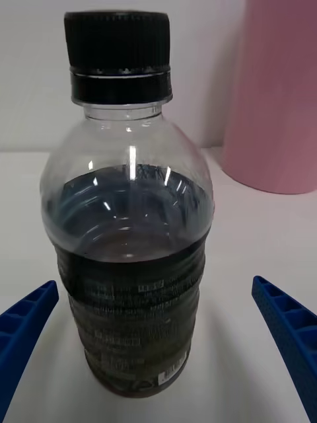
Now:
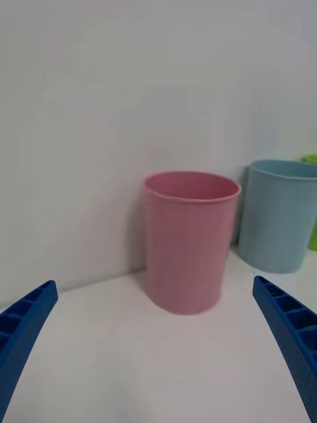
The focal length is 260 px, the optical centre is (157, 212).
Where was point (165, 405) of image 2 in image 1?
[213, 258]
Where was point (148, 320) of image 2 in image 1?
[214, 186]
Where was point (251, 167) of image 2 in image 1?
out of view
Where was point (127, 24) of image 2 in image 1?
out of view
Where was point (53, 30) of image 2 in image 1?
out of view
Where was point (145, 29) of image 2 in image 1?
out of view
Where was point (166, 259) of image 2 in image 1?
[255, 101]
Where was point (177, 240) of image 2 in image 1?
[281, 64]
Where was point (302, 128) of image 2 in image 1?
out of view
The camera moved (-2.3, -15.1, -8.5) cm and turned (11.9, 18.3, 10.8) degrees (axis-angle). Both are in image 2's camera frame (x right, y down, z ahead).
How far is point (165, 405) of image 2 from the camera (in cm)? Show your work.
Same point in image 1: (213, 258)
Lens distortion: small
Corrected for the turn = (213, 258) rotated by (-11.9, -18.3, -10.8) degrees = (143, 311)
Disparity in y = 311 - 405 = -94 px
Pixels from centre = 311 - 212 = 99 px
Depth = (focal length × move down - pixels from centre × move ahead) / disparity = (260 × (-15.1) - 99 × (-8.5)) / (-94) = (-3926 - (-841.5)) / (-94) = -3084.5 / (-94) = 32.8 cm
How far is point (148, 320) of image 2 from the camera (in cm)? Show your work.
Same point in image 1: (214, 186)
Lens distortion: small
Corrected for the turn = (214, 186) rotated by (-11.9, -18.3, -10.8) degrees = (129, 238)
Disparity in y = 238 - 320 = -82 px
Pixels from centre = 238 - 212 = 26 px
Depth = (focal length × move down - pixels from centre × move ahead) / disparity = (260 × (-15.1) - 26 × (-8.5)) / (-82) = (-3926 - (-221)) / (-82) = -3705 / (-82) = 45.2 cm
